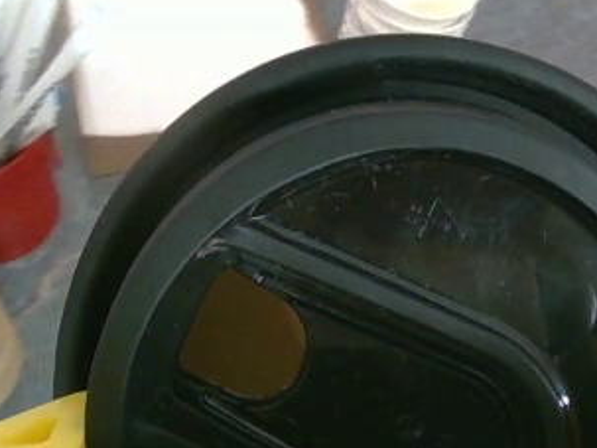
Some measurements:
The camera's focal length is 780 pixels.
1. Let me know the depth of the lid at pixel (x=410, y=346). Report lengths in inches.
3.4 in
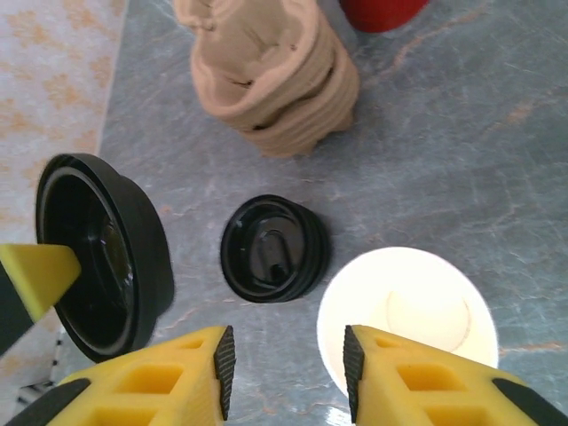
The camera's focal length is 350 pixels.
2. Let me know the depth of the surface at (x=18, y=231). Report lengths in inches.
20.4 in
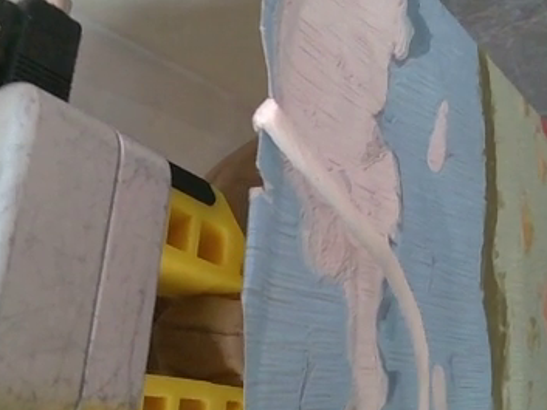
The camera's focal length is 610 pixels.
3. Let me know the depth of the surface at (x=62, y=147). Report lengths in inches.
2.8 in
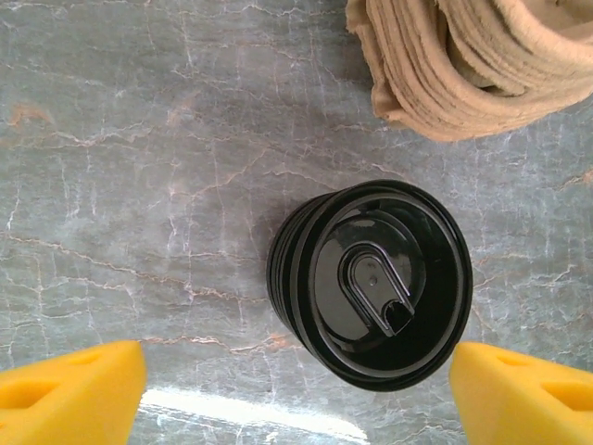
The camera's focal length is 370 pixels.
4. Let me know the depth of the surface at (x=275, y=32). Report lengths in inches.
8.6 in
